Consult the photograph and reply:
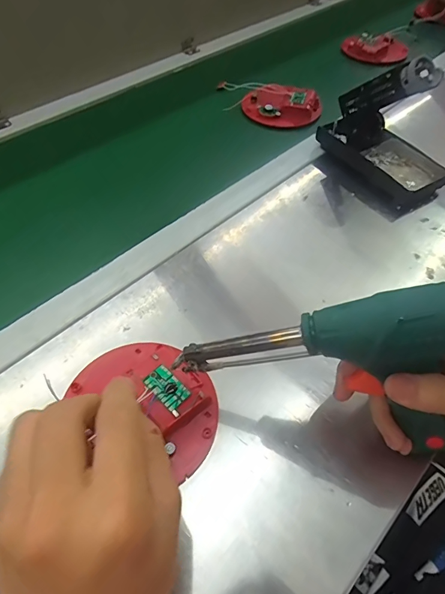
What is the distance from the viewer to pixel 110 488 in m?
0.159

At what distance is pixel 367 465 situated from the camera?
407 millimetres

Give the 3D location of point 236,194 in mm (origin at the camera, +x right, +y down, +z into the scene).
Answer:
(18, -132, 508)

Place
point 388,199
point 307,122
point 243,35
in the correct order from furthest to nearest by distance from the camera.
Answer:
point 243,35
point 307,122
point 388,199

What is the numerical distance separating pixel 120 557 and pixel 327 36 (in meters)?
1.130

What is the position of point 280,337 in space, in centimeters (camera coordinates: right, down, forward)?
(3.7, 2.6, 25.4)

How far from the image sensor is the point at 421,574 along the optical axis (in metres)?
0.364

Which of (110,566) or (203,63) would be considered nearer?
(110,566)

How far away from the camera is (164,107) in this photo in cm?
79.4

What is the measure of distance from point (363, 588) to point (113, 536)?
0.370 meters

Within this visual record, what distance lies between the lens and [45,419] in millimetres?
179

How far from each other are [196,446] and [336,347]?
135 mm

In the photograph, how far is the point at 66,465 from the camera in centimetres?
16.5

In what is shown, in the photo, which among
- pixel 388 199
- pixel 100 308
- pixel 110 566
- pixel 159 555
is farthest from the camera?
pixel 388 199

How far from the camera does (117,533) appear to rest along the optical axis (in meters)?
0.149

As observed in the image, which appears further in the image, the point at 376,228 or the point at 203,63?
the point at 203,63

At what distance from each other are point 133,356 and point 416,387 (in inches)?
8.71

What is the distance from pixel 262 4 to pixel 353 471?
3.936ft

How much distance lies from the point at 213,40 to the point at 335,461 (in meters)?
1.311

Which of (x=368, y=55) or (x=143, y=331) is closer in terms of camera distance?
(x=143, y=331)

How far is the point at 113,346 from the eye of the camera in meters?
0.354

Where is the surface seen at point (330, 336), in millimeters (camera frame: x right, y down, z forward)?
(64, 23, 233)

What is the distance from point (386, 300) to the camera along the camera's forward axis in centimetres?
23.1
